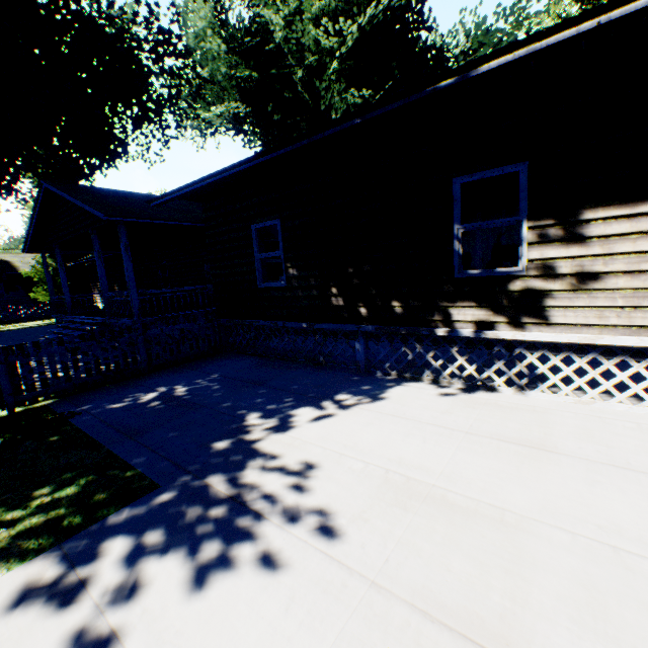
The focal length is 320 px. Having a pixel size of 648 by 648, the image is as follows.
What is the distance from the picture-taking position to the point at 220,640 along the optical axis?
6.67 feet

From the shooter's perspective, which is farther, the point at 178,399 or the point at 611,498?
the point at 178,399

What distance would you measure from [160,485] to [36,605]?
134cm

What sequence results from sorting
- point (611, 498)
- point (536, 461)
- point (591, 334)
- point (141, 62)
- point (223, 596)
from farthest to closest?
point (141, 62) > point (591, 334) > point (536, 461) > point (611, 498) > point (223, 596)

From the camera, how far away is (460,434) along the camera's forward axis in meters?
4.21

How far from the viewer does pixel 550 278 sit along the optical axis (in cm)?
470

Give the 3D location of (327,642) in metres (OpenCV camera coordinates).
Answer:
(0.02, 1.94, 1.98)

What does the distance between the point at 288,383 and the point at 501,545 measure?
4749 mm

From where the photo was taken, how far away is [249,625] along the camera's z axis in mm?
2109

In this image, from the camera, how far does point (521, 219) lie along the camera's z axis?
15.7 feet

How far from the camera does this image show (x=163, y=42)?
1666 cm

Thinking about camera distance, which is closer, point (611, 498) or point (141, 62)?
point (611, 498)

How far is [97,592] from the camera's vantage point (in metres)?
2.42

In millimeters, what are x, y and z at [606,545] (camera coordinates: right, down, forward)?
(2163, 1691, 2477)

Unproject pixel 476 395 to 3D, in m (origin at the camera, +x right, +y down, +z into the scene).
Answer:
(2.54, 1.19, 5.40)

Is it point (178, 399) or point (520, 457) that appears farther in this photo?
point (178, 399)

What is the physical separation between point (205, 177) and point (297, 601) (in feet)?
24.4

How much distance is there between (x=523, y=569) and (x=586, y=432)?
8.27 ft

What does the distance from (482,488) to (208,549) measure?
8.52 ft

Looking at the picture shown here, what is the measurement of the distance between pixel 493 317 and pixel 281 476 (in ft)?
13.2

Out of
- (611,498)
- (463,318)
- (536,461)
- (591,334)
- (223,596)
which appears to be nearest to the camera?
(223,596)

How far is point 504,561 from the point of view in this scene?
2412mm

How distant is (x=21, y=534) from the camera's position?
3.08 m
